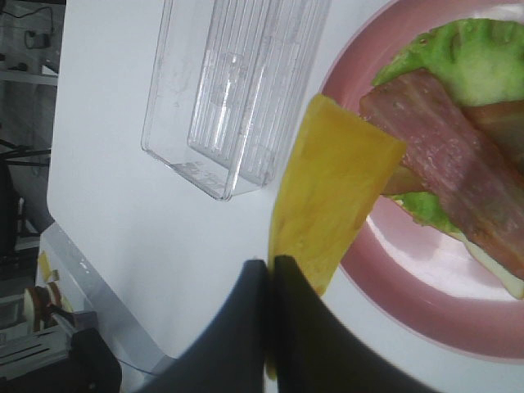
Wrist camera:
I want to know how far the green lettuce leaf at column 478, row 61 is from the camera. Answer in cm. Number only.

21.5

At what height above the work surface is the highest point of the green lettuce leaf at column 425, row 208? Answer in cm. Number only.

2.7

